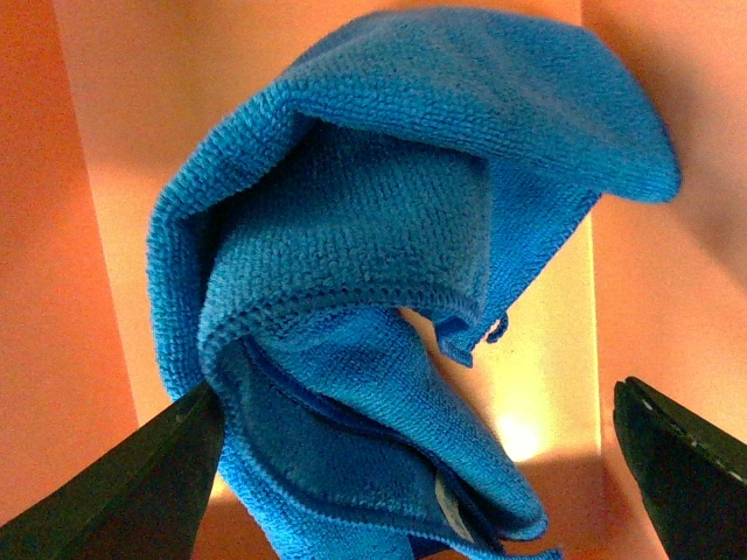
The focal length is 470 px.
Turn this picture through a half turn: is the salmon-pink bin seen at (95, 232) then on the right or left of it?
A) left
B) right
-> B) right
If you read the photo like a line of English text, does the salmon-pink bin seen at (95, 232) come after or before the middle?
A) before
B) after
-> A) before
